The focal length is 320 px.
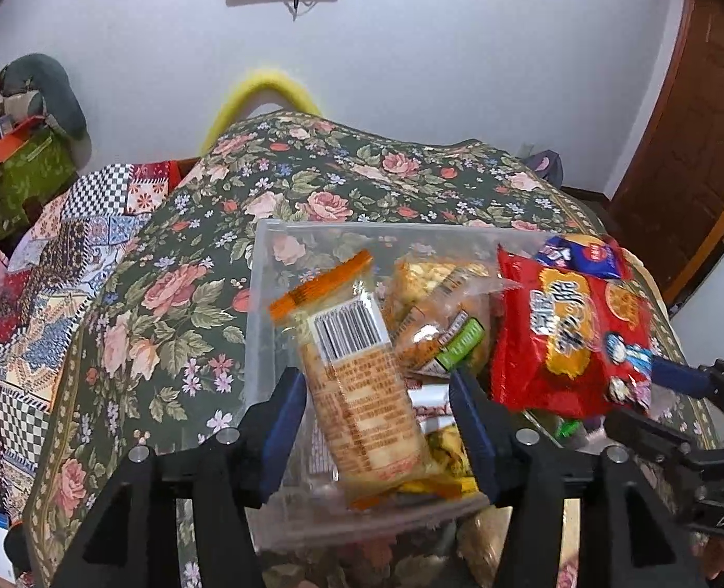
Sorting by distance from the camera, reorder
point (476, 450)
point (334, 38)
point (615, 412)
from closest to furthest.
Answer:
1. point (476, 450)
2. point (615, 412)
3. point (334, 38)

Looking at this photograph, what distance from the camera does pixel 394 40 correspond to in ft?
3.114

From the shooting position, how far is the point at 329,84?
3.497 feet

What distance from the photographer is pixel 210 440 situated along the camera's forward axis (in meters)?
0.073

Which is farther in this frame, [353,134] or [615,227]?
[615,227]

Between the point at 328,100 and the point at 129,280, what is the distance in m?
1.151

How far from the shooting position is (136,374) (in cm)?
18.0

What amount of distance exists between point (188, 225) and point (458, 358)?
307 millimetres

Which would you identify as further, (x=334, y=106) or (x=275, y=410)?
(x=334, y=106)

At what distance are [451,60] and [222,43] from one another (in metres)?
0.910

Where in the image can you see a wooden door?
(707, 128)

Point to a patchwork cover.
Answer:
[39, 279]

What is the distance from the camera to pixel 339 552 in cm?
13.2

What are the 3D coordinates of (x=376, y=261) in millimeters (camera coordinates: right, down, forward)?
(9, -20, 202)

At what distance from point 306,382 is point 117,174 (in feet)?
2.584

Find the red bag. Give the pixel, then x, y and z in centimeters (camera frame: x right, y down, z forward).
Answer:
(566, 335), at (9.7, 2.0, 12.9)

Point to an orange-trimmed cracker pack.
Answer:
(357,372)

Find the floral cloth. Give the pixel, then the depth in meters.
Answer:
[169,289], 0.231 meters

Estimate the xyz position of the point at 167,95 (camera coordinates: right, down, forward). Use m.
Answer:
(-0.790, -0.785, 0.918)

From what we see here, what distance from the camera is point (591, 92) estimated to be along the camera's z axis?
1.112 metres

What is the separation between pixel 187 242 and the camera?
293 mm

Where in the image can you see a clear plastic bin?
(261,289)

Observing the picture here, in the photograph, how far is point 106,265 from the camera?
545 millimetres
